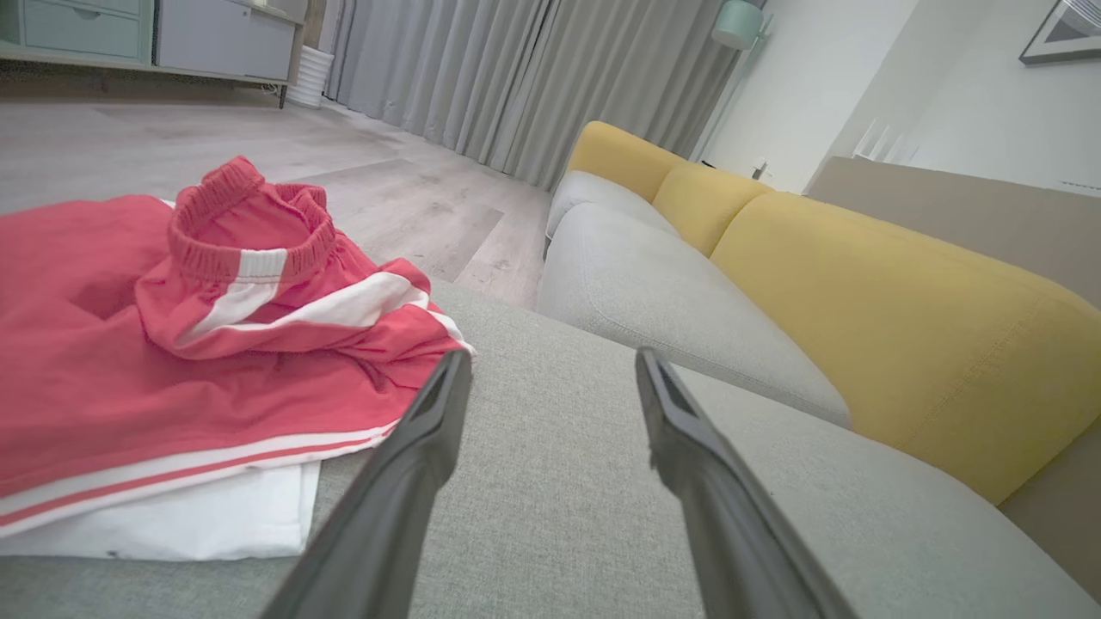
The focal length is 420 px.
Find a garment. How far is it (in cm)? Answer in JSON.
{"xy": [172, 344], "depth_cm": 16.8}
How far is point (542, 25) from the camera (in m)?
3.148
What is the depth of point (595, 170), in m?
2.752
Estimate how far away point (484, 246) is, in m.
1.757
